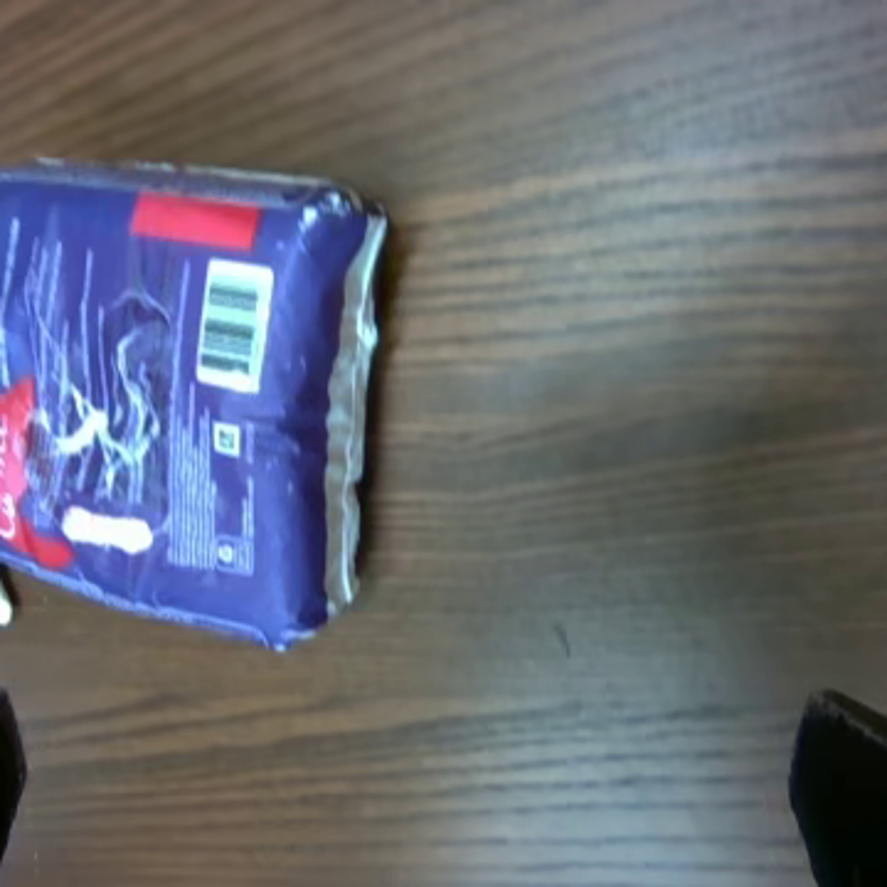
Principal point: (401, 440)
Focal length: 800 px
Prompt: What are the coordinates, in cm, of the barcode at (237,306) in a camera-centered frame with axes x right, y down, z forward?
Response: (-4.3, -3.5, 21.2)

